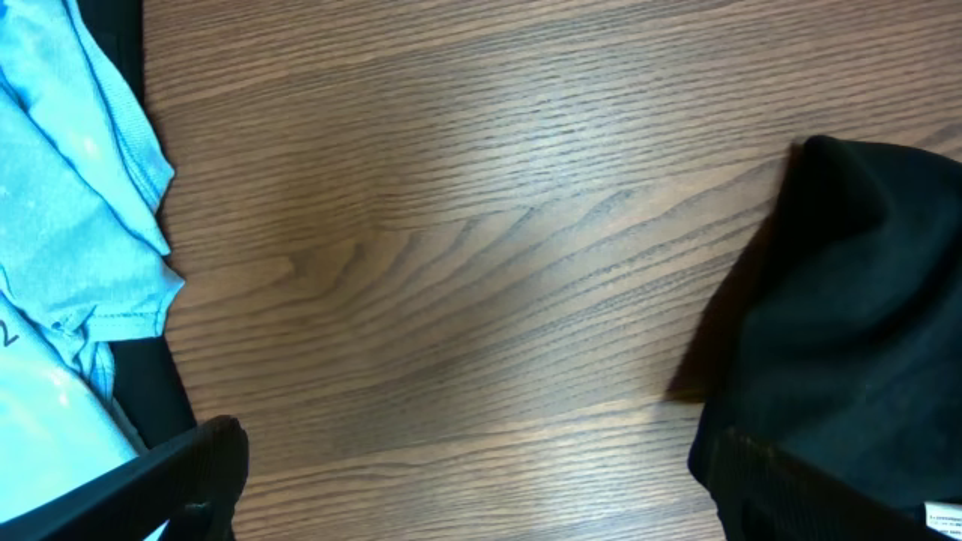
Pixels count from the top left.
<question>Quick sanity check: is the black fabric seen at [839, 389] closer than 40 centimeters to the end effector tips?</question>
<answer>yes</answer>
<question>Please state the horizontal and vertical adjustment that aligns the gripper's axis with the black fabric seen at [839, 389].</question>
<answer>right 17.6 centimeters, then down 8.5 centimeters</answer>
